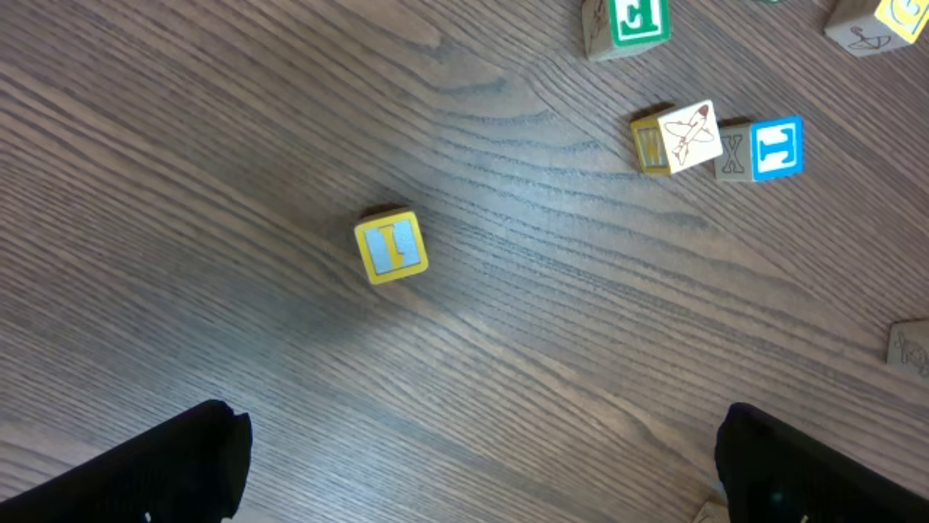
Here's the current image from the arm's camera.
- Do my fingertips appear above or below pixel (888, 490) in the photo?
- above
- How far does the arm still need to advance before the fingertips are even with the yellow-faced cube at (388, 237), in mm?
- 135 millimetres
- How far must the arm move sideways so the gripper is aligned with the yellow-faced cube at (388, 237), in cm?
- left by 3.7 centimetres
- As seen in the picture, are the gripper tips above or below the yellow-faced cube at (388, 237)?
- below
